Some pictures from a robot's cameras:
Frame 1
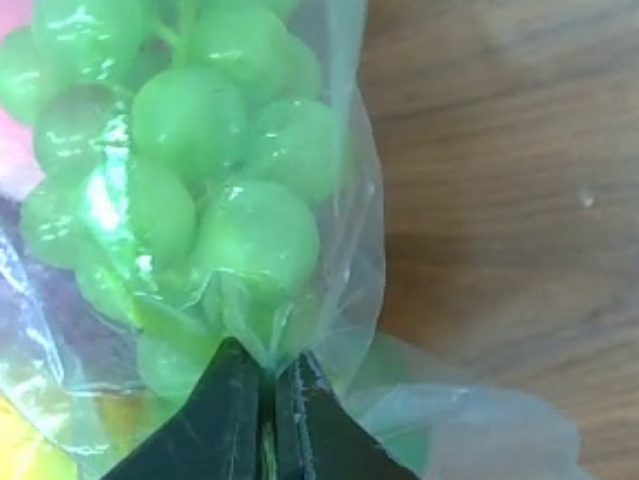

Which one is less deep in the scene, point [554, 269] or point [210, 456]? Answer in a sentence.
In the comparison between point [554, 269] and point [210, 456], the closer to the camera is point [210, 456].
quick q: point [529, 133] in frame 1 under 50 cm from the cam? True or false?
true
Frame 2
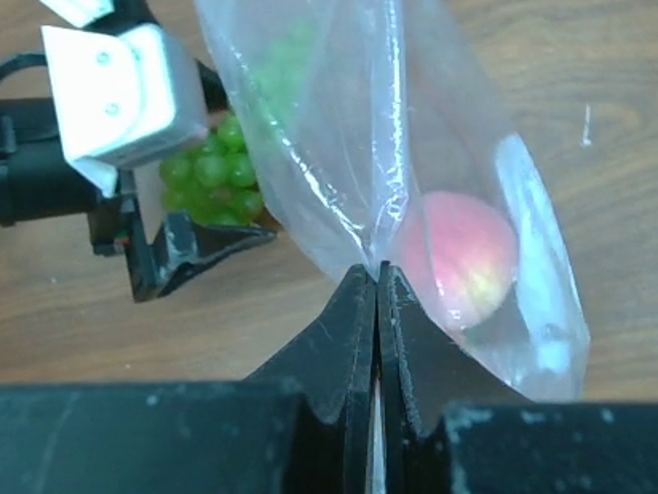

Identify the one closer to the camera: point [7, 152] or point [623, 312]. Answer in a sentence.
In this photo, of point [7, 152] and point [623, 312], the one closer to the camera is point [7, 152].
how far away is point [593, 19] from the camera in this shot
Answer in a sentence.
Point [593, 19] is at a depth of 34.6 cm.
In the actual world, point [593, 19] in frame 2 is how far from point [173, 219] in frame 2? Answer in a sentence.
distance from point [593, 19] in frame 2 to point [173, 219] in frame 2 is roughly 26.1 cm
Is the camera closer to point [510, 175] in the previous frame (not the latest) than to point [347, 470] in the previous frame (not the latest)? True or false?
false
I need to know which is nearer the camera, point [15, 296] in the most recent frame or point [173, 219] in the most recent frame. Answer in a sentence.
Of point [15, 296] in the most recent frame and point [173, 219] in the most recent frame, the one in front from the camera's view is point [173, 219] in the most recent frame.
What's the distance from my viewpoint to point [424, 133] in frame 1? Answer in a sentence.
Relative to the camera, point [424, 133] in frame 1 sits at a depth of 27.4 cm.
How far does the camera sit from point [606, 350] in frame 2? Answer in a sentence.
Point [606, 350] in frame 2 has a depth from the camera of 35.9 cm.
